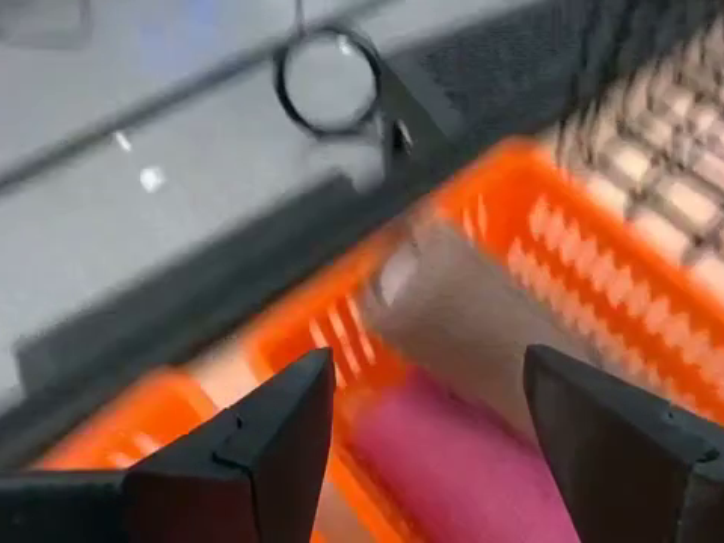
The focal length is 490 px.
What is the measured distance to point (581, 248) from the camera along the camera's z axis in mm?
166

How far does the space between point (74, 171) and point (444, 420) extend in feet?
4.904

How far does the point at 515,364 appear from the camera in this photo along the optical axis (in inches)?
5.00

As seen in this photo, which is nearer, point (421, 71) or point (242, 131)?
point (421, 71)

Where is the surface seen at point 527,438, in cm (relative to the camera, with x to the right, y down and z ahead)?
(4.5, 4.6, 13.1)

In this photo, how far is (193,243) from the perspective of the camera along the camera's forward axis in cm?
121.8

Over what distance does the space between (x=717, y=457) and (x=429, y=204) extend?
152 mm

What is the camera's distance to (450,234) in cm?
13.3

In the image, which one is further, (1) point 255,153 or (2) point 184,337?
(1) point 255,153

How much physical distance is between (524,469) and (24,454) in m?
0.156

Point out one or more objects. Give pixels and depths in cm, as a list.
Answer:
- pink tube (450, 459): 13.0 cm

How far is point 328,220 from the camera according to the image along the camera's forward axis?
19.5 cm

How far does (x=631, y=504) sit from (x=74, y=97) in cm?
177.5

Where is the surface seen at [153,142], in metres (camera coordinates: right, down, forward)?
(-0.581, -0.360, 1.390)

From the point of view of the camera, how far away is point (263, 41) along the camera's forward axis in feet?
5.174

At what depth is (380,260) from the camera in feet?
0.470

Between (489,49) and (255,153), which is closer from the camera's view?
(489,49)

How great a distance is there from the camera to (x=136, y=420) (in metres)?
0.131
